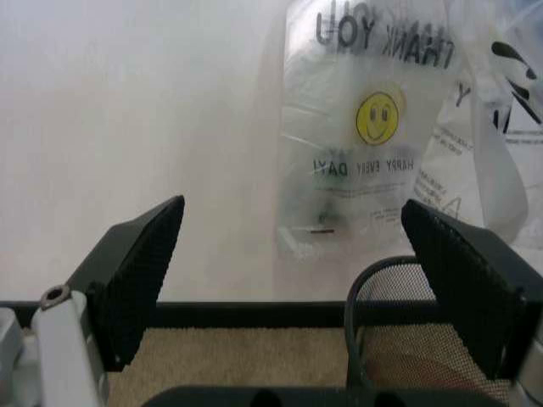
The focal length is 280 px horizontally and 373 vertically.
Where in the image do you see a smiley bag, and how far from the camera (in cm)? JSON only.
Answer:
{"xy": [372, 127], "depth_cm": 43.8}

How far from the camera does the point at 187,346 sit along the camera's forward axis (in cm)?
56.1

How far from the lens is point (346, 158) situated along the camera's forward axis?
43.1cm

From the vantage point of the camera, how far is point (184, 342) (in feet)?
1.858

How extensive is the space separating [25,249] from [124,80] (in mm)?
326

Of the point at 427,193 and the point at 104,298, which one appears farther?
the point at 427,193

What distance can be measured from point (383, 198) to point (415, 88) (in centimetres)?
14.3

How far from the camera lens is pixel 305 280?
0.585 meters

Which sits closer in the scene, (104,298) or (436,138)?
(104,298)

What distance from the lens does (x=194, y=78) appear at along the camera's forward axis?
0.447 meters

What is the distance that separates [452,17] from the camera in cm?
41.7

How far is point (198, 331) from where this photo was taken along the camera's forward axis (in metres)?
0.586

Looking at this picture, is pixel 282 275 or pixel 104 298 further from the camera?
pixel 282 275

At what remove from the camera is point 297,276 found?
0.581 meters

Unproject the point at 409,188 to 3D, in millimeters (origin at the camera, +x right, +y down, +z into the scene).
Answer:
(251, -22, 497)

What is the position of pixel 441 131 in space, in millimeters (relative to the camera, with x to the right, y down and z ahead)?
(300, -96, 480)

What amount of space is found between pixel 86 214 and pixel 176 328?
0.246 metres

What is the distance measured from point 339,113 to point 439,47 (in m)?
0.182
